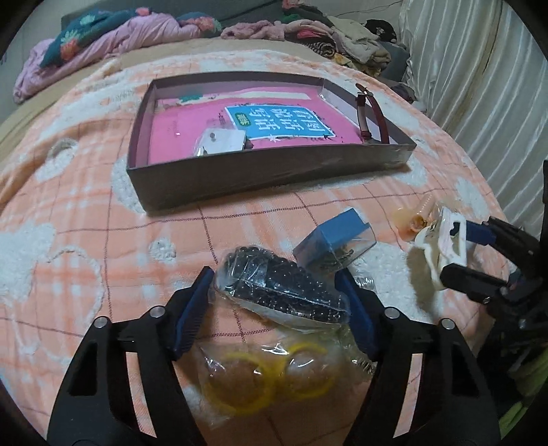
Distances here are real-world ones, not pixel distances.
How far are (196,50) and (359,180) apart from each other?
0.836 meters

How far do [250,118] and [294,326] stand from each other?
0.718 ft

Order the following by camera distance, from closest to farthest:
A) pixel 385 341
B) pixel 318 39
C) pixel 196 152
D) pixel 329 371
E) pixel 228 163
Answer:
pixel 385 341, pixel 329 371, pixel 228 163, pixel 196 152, pixel 318 39

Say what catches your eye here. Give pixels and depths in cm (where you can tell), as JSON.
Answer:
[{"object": "blue-lidded case", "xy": [337, 240], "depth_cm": 10.0}, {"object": "blanket", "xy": [86, 240]}, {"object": "box", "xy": [260, 178], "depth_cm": 15.4}]

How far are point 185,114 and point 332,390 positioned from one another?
30.1 cm

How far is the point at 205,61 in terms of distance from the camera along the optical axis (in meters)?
0.428

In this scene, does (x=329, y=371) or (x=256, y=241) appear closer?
(x=329, y=371)

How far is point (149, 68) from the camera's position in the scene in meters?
0.380

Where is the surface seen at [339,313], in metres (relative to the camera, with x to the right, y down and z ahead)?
(0.031, 0.044, 0.088)

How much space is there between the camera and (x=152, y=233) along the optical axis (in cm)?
12.5

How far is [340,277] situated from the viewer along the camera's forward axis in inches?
4.08

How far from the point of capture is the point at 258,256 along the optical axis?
0.109m

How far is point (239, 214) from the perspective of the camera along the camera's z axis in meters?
0.146

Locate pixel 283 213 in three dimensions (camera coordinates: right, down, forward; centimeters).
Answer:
(0.7, -0.4, 15.3)

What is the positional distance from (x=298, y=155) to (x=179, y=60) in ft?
1.870

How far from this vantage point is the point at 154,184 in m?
0.118

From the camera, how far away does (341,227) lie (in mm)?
104

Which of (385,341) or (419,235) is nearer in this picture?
(385,341)
